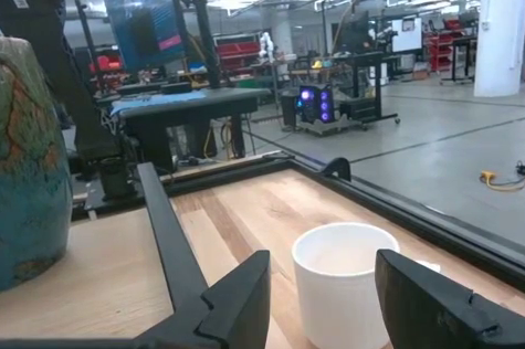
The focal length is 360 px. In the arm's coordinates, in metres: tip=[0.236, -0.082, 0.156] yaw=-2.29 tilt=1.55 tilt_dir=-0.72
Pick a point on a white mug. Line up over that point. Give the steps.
White mug: pixel (345, 288)
Going straight down, the gripper lands: below the picture
Error right in the picture ~ 0.025 m
Error up in the picture ~ 0.131 m
Picture right, in the arm's axes = (cos(yaw), sin(yaw)) = (cos(-2.29), sin(-2.29)) = (-0.659, -0.752)
Picture up, in the arm's axes = (-sin(yaw), cos(yaw)) = (0.752, -0.659)
Move = error right * picture right + error up * picture up = 0.025 * (-0.659, -0.752) + 0.131 * (0.752, -0.659) = (0.082, -0.105) m
Target = tip + move = (0.236, -0.082) + (0.082, -0.105) = (0.318, -0.187) m
Distance to move = sqrt(0.082**2 + (-0.105)**2) = 0.133 m
Lined up before moving (within 0.02 m)? 0.133 >= 0.02, so no
